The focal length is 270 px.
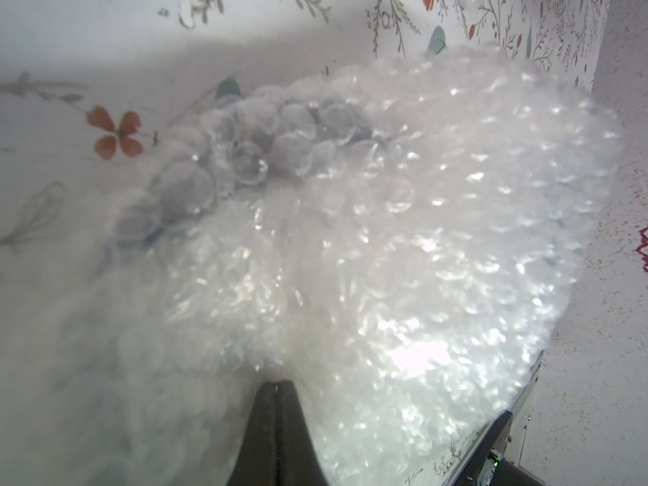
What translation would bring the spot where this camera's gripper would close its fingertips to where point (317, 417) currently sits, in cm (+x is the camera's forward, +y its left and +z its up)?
(0.2, -1.0, -0.8)

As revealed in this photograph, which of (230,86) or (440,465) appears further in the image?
(440,465)

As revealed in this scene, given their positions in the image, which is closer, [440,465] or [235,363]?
[235,363]

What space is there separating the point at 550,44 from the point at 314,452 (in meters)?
0.382

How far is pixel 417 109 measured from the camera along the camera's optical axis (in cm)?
9.3

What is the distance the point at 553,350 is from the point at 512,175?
65.7 centimetres

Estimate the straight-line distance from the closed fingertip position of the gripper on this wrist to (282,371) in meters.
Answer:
0.011

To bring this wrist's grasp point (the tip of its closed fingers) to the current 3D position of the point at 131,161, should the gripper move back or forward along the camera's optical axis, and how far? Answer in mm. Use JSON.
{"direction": "back", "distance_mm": 33}

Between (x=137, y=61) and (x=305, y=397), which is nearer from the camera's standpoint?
(x=137, y=61)

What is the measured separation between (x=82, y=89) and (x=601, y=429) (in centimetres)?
80.7

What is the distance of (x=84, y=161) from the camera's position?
56mm

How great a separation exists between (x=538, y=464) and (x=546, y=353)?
0.225 metres

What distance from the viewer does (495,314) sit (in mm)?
93

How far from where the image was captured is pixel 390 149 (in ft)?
0.279

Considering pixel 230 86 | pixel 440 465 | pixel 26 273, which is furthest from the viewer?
pixel 440 465

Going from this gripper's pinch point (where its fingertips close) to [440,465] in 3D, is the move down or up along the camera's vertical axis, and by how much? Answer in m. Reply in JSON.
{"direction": "down", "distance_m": 0.160}

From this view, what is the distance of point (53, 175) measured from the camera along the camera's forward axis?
0.053 m

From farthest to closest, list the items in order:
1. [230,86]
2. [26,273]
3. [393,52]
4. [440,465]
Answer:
[440,465], [393,52], [230,86], [26,273]

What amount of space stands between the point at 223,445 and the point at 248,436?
2.1 centimetres

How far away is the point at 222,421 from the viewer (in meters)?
0.080

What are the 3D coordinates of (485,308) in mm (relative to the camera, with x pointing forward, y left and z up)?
(91, -49, -19)

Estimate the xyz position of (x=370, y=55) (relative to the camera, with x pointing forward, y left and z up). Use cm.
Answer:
(10.2, -1.6, 6.4)

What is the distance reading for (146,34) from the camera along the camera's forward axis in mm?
60

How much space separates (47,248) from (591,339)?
74.0cm

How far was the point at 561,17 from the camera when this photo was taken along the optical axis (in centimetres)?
29.8

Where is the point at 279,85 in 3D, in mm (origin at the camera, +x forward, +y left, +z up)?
(84, 15, 46)

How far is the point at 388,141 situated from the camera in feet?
0.282
